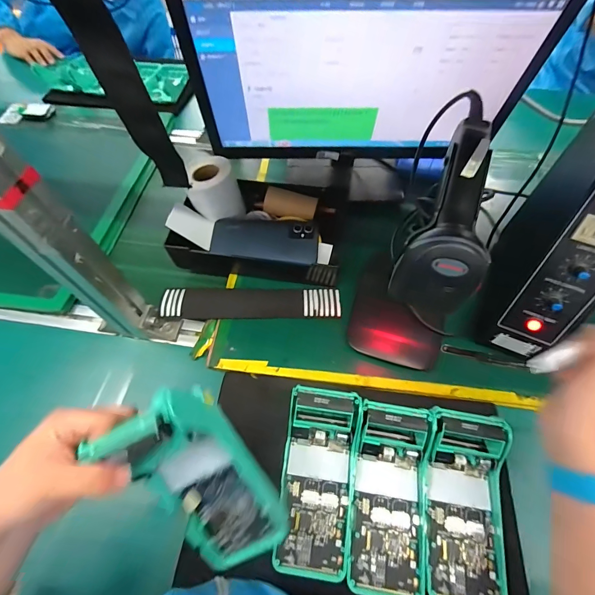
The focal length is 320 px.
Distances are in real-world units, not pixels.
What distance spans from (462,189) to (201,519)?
14.08 inches

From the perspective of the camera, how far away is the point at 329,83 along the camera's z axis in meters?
0.430

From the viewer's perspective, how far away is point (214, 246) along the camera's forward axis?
1.572 feet

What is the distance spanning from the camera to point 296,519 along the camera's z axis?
0.330 meters

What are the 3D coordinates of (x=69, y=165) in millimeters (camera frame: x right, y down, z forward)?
(-527, -304, 738)

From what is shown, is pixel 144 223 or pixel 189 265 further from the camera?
pixel 144 223

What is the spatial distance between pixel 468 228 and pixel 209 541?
13.84 inches

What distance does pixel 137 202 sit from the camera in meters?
0.597

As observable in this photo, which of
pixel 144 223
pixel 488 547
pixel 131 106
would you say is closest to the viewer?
pixel 131 106

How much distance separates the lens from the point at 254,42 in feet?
1.226

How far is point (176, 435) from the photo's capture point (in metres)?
0.217

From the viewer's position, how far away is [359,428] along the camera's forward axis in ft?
1.119

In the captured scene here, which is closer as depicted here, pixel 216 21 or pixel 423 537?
pixel 423 537

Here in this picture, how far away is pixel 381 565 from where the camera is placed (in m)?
0.311

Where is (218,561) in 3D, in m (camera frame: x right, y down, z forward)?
(-0.069, 0.232, 0.281)

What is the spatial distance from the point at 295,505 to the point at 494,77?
1.820 ft

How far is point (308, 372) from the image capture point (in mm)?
416

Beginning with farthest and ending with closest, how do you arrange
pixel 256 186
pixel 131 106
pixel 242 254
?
pixel 256 186, pixel 242 254, pixel 131 106

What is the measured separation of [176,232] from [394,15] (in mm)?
374

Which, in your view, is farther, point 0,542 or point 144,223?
point 144,223

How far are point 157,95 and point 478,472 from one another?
0.937 m

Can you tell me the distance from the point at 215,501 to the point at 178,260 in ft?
1.093

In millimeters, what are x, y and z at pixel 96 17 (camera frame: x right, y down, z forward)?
(-96, -134, 154)
